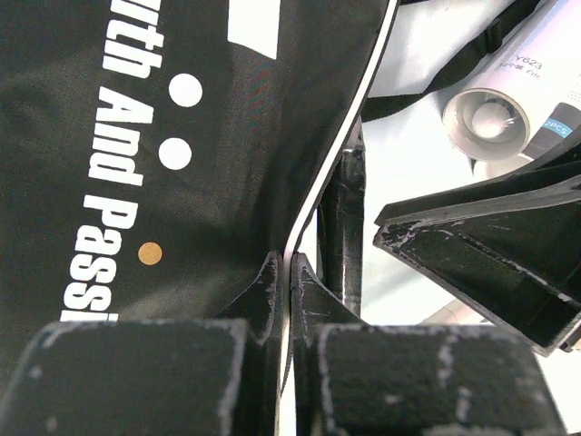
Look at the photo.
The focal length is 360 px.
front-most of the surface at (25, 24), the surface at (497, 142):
The surface at (25, 24)
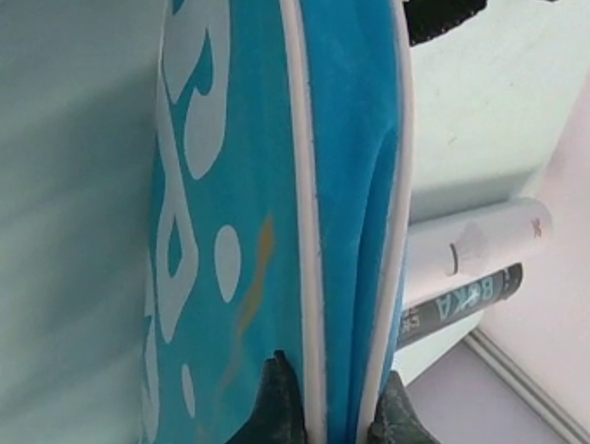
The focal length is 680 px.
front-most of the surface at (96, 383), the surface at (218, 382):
The surface at (218, 382)
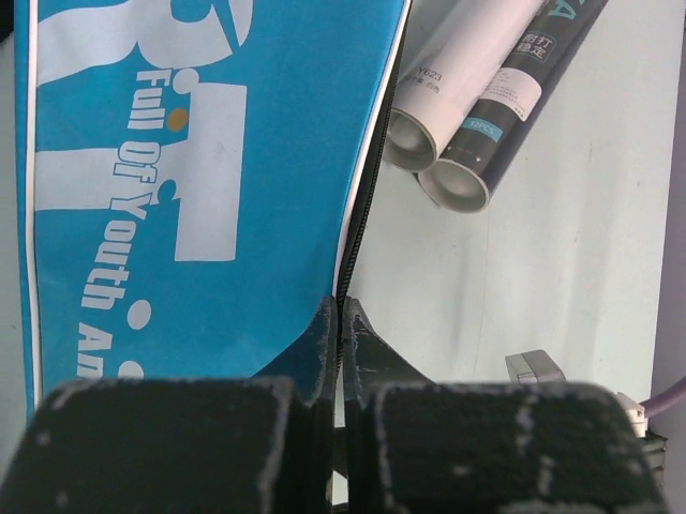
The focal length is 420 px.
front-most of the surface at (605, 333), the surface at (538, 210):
The surface at (538, 210)
